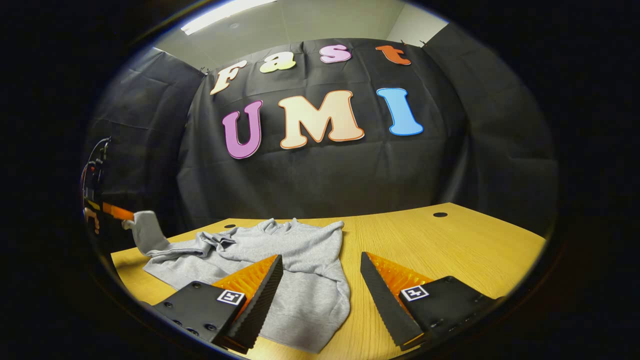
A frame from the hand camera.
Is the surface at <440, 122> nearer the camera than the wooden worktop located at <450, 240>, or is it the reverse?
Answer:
wooden worktop located at <450, 240>
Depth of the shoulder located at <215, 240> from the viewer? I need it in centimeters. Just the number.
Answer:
37.8
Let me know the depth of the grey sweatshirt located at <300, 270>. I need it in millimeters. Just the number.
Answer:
275
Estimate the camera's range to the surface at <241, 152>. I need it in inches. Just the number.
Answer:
29.6
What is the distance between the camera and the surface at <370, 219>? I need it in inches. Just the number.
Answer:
23.6
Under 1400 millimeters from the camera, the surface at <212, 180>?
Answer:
Yes
